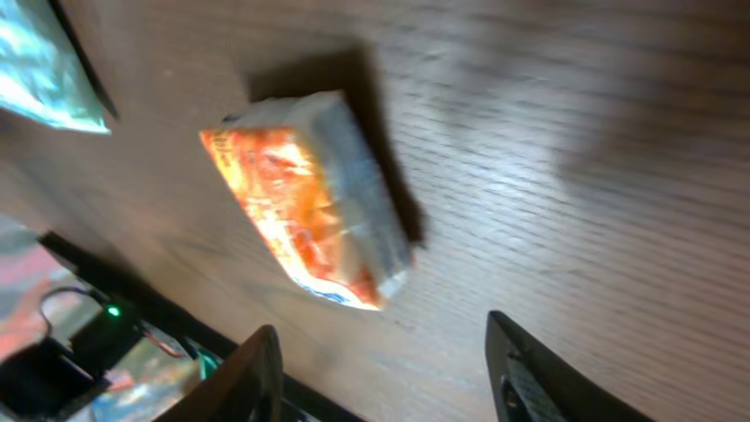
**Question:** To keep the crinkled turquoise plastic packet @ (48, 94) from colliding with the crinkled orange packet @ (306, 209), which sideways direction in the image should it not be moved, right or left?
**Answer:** right

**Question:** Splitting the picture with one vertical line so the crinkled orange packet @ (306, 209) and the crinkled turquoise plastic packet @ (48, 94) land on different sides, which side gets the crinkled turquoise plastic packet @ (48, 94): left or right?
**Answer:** left

